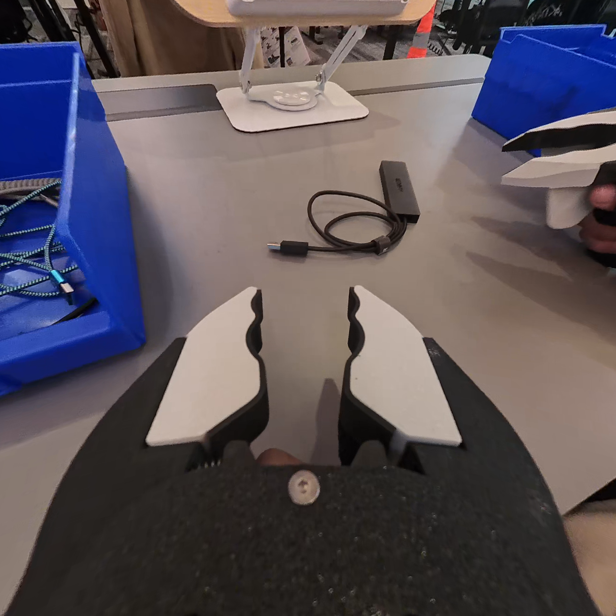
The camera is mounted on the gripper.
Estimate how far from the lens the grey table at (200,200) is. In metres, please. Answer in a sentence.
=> The camera is separated from the grey table at (200,200) by 0.284 m.
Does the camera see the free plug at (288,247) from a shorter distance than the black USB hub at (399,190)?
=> Yes
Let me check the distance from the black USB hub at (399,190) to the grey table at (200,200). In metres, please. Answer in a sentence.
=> The grey table at (200,200) lies at a distance from the black USB hub at (399,190) of about 0.223 m.
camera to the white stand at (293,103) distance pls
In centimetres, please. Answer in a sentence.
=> The white stand at (293,103) lies at roughly 41.2 cm from the camera.
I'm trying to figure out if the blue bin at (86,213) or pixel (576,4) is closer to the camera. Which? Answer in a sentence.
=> Out of the blue bin at (86,213) and pixel (576,4), closest to the camera is the blue bin at (86,213).
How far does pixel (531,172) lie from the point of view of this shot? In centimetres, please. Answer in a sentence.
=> Measured from the camera, pixel (531,172) is 20.3 cm away.
